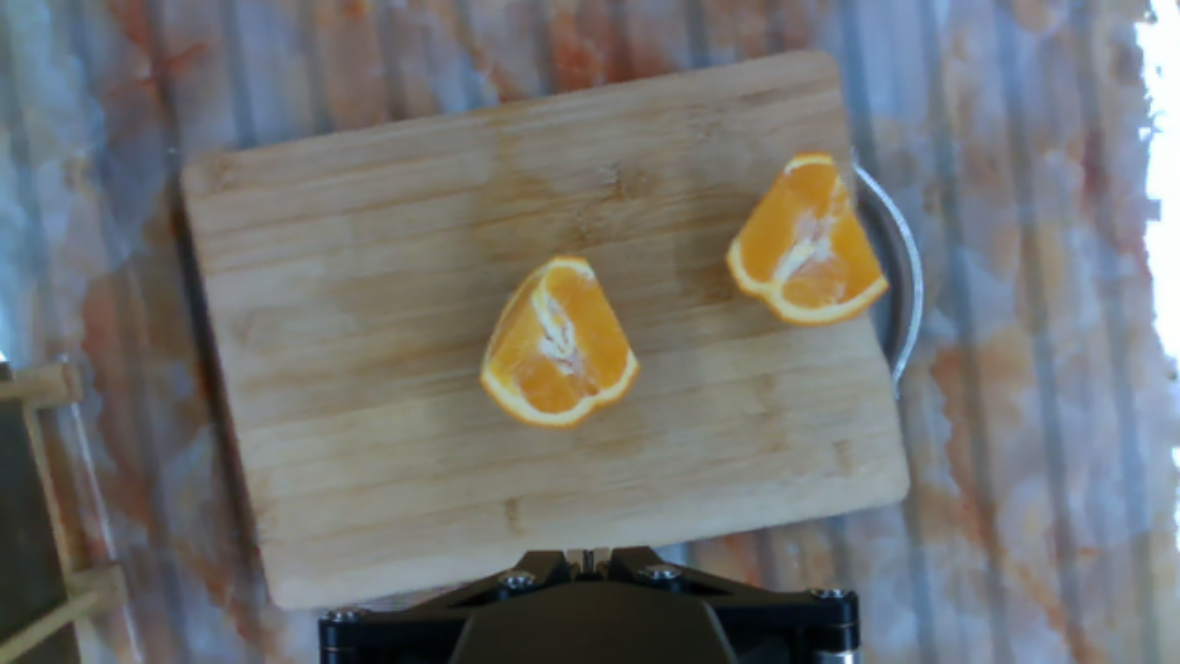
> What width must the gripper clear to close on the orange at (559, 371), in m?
0.069 m
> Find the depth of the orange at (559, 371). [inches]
15.3 in
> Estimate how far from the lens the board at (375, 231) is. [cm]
42.5 cm
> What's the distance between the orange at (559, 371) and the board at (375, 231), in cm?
12.4 cm
